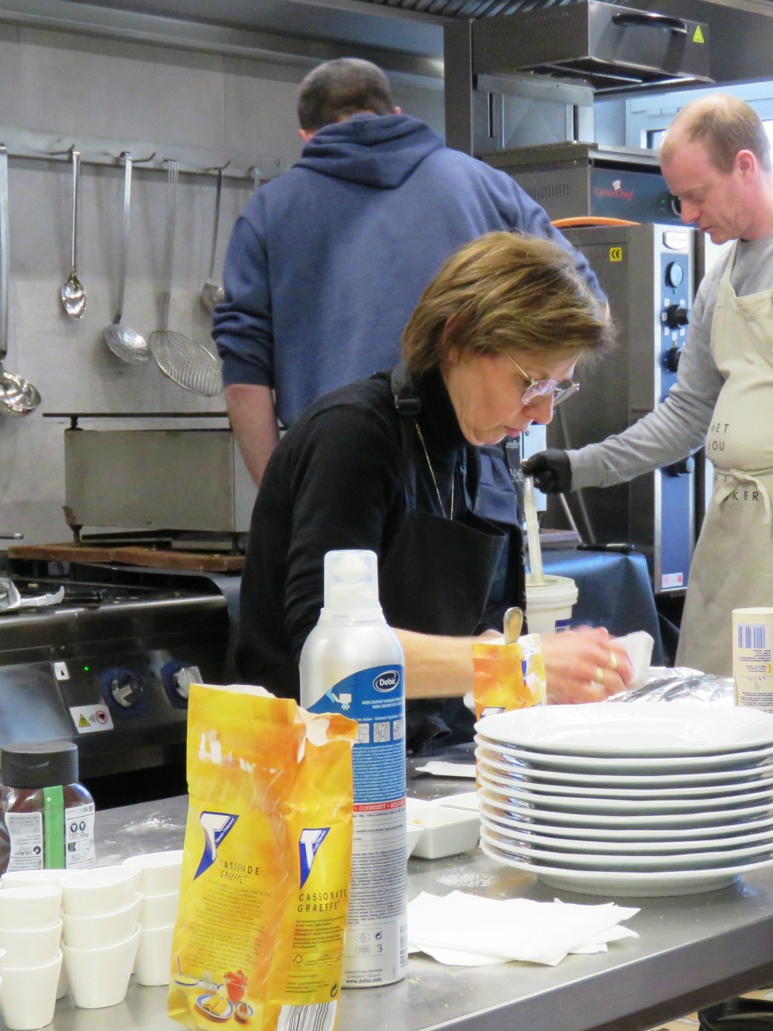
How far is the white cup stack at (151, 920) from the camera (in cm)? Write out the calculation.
Endpoints: (151, 853), (166, 984)
True span: about 9.0 cm
Apparent span = sqrt((166 - 151)^2 + (984 - 853)^2) = 132 px
Focal length: about 1500 px
Distance from the camera = focal length * true span / apparent span = 1500 * 9.0 / 132 = 102.3 cm
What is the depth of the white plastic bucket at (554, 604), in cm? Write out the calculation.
Endpoints: (545, 573), (545, 635)
True span: about 8.9 cm
Apparent span = 635 - 573 = 62 px
Distance from the camera = focal length * true span / apparent span = 1500 * 8.9 / 62 = 215.3 cm
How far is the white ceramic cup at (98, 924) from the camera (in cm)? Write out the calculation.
Endpoints: (62, 935), (139, 918)
True span: about 5.1 cm
Apparent span = sqrt((139 - 62)^2 + (935 - 918)^2) = 79 px
Distance from the camera = focal length * true span / apparent span = 1500 * 5.1 / 79 = 96.8 cm
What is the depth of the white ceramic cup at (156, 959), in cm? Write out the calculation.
Endpoints: (156, 927), (152, 986)
True span: about 4.0 cm
Apparent span = sqrt((156 - 152)^2 + (986 - 927)^2) = 59 px
Distance from the camera = focal length * true span / apparent span = 1500 * 4.0 / 59 = 101.7 cm
